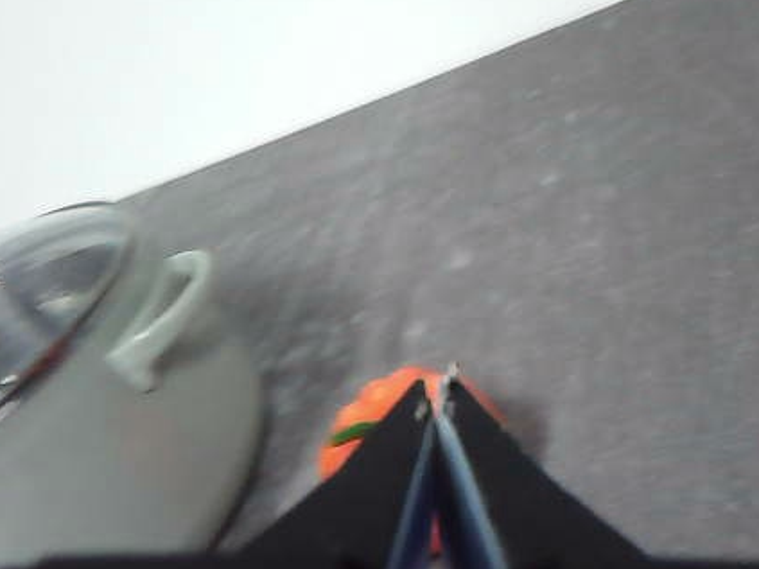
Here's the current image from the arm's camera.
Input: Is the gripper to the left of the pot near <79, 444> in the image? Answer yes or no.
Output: No
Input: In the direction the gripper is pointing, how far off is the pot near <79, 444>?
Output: 6.6 inches
